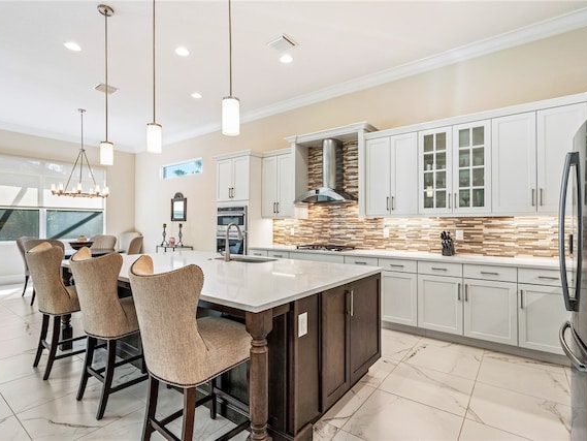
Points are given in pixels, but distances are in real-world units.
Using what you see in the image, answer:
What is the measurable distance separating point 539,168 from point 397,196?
52.8 inches

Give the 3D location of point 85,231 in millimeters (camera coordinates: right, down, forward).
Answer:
(-4798, 260, 7279)

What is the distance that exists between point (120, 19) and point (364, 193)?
3203 mm

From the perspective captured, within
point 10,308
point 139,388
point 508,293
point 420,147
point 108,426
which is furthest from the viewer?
point 10,308

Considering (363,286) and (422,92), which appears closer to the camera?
(363,286)

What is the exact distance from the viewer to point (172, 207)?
7.15m

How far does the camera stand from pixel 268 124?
5460 millimetres

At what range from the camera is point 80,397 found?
2.22 metres

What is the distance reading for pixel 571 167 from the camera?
175 centimetres

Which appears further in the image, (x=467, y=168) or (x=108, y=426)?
(x=467, y=168)

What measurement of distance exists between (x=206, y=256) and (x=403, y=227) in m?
2.44

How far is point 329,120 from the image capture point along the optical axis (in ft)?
15.6

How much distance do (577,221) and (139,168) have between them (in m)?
8.39

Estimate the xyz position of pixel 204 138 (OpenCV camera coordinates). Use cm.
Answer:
(-182, -167, 655)

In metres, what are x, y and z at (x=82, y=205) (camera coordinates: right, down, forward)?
(-4.84, -0.36, 7.23)

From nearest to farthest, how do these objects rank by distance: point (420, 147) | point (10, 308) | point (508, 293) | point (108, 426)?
point (108, 426), point (508, 293), point (420, 147), point (10, 308)

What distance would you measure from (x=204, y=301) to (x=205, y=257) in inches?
65.9

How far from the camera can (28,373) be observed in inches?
103

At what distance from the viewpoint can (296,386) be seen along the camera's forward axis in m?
1.74

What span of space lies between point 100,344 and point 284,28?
364 cm

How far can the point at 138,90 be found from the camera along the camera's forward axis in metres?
4.71

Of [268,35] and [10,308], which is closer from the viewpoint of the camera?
[268,35]

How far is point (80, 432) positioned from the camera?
1888 millimetres
